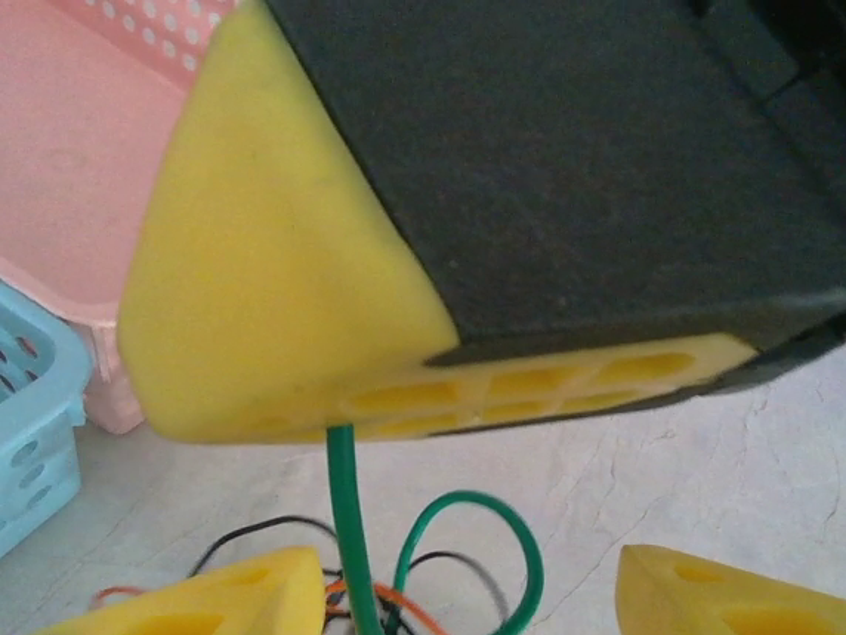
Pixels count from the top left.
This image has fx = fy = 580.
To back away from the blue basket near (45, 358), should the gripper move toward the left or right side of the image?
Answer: right
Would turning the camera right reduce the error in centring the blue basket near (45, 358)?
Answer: no
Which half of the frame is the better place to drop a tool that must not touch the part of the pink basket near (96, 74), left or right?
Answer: right
